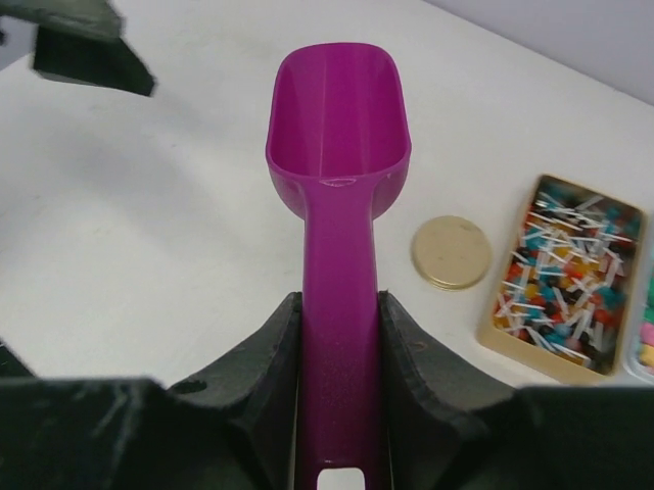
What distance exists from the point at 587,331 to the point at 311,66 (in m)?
0.373

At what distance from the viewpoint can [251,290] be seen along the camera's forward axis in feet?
1.500

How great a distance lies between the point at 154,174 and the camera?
1.740ft

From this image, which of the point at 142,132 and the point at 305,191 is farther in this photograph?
the point at 142,132

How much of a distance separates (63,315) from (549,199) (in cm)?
51.9

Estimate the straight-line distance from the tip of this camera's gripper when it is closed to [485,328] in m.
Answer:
0.286

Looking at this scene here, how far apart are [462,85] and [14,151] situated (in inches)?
22.61

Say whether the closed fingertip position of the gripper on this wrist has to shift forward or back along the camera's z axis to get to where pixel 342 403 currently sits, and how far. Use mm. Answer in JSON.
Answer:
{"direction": "back", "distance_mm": 35}

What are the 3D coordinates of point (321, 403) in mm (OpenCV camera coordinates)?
(-1, 41, 114)

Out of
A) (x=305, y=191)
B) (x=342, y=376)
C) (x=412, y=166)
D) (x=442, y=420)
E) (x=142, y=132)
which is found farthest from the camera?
(x=142, y=132)

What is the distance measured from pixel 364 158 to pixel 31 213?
48.4cm

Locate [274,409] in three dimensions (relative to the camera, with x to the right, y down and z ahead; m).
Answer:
(-0.009, 0.028, 0.075)

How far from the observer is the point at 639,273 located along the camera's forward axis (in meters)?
0.393

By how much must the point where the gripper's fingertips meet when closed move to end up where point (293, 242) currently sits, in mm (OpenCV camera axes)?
(-41, -22, 332)

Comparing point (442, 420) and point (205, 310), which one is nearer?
point (442, 420)

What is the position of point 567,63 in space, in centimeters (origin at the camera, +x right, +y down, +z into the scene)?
(33.9, -25.5, 60.3)

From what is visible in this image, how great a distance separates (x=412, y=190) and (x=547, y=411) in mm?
487

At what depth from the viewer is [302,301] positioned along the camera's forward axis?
0.128 m

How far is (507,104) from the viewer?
566mm

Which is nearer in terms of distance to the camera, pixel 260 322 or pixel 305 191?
pixel 305 191

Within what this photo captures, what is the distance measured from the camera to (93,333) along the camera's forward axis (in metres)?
0.443

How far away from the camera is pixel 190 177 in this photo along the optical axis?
52.6 cm

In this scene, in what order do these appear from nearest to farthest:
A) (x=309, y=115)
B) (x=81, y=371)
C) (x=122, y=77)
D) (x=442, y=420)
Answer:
1. (x=442, y=420)
2. (x=309, y=115)
3. (x=122, y=77)
4. (x=81, y=371)

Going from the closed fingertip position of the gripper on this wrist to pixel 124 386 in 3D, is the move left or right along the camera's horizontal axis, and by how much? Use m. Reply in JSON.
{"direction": "left", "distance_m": 0.021}

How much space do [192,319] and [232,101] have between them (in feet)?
0.962

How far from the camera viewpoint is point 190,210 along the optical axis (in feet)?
1.655

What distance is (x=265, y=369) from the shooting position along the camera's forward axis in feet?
0.274
